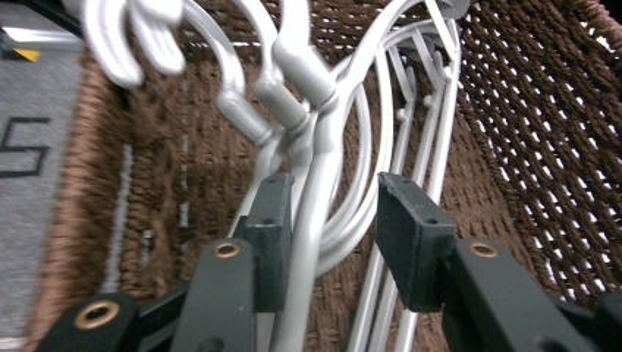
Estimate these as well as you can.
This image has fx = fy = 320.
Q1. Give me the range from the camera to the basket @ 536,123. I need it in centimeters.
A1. By my estimate, the basket @ 536,123 is 22.3 centimeters from the camera.

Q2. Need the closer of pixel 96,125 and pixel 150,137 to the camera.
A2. Comparing pixel 96,125 with pixel 150,137, the nearer to the camera is pixel 96,125.

